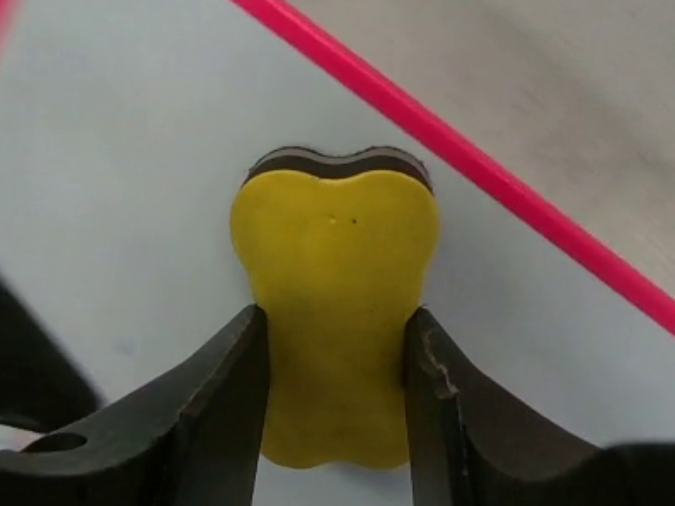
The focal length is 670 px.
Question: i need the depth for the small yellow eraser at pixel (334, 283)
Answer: 133 mm.

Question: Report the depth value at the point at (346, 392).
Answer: 145 mm.

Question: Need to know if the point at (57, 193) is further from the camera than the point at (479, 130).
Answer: No.

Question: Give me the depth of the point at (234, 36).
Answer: 135 mm.

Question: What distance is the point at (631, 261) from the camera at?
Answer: 311 mm.

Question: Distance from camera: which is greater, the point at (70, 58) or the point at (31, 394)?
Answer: The point at (31, 394).

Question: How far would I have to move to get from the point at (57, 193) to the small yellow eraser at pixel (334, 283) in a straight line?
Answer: 74 mm.

